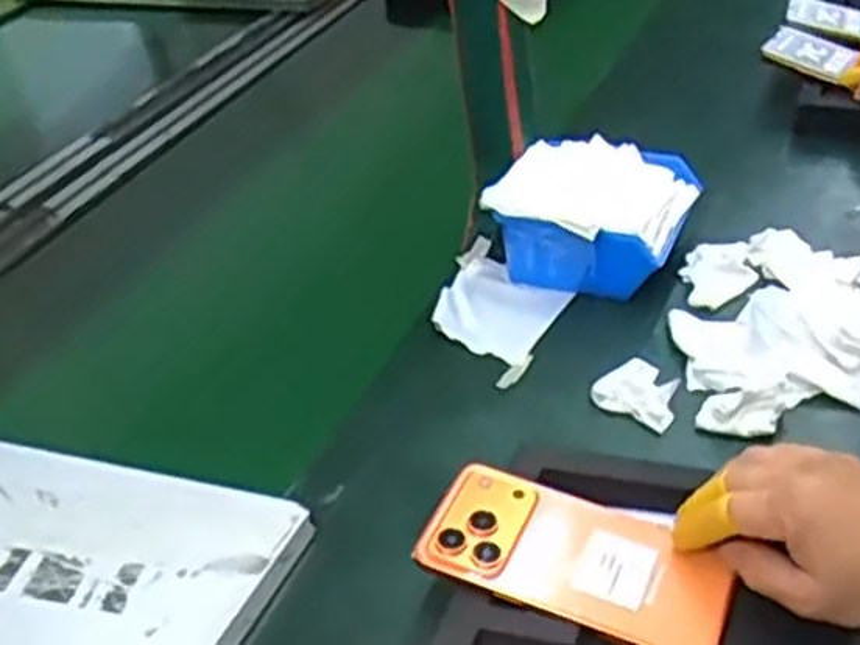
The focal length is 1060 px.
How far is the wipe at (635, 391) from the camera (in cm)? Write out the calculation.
Endpoints: (592, 384), (674, 419)
Physical size: about 5.9 cm
Size in the image = sqrt((674 - 592)^2 + (419 - 384)^2) = 89 px
Depth = focal length * physical size / size in the image = 1060 * 5.9 / 89 = 70.3 cm
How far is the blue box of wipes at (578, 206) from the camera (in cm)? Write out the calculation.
Endpoints: (480, 194), (701, 194)
Physical size: about 17.3 cm
Size in the image = 701 - 480 = 221 px
Depth = focal length * physical size / size in the image = 1060 * 17.3 / 221 = 83.0 cm
